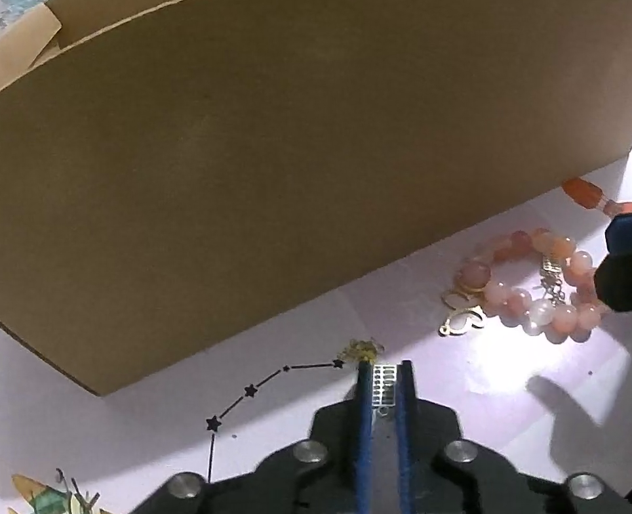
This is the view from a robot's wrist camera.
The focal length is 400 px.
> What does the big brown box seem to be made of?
Cardboard
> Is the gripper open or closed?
Nearly closed
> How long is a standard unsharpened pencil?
A standard unsharpened pencil is about 19 centimetres long.
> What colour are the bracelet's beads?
The beads are mostly pink and peach.
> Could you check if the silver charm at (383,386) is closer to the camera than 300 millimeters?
Yes.
